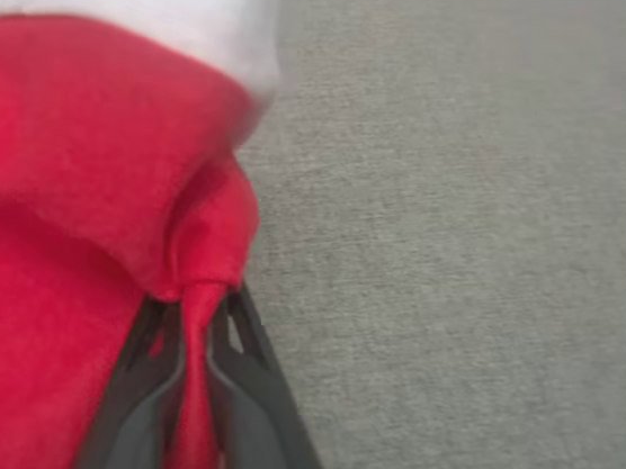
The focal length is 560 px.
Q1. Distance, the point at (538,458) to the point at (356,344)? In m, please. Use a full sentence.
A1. The point at (356,344) lies at a distance from the point at (538,458) of about 0.046 meters.

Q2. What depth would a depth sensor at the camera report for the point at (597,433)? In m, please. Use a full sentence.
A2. The distance between the lens and the point at (597,433) is 0.143 meters.

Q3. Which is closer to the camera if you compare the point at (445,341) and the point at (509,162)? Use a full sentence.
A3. The nearer to the camera, of the point at (445,341) and the point at (509,162), is the point at (445,341).

